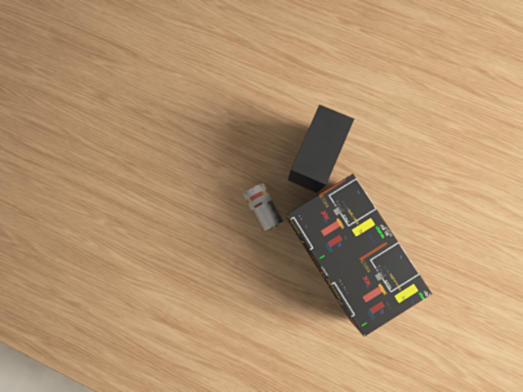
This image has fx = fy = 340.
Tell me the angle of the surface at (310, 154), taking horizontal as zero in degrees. 0
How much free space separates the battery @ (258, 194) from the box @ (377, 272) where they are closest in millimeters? 6
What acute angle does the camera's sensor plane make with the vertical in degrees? 83
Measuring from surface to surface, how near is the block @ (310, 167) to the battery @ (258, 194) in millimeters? 34
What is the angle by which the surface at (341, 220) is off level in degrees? 0
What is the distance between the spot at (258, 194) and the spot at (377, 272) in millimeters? 181
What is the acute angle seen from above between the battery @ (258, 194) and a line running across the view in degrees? 62
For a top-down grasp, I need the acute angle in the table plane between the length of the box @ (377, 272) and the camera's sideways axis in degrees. 59
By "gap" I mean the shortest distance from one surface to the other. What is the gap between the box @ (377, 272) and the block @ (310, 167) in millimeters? 5
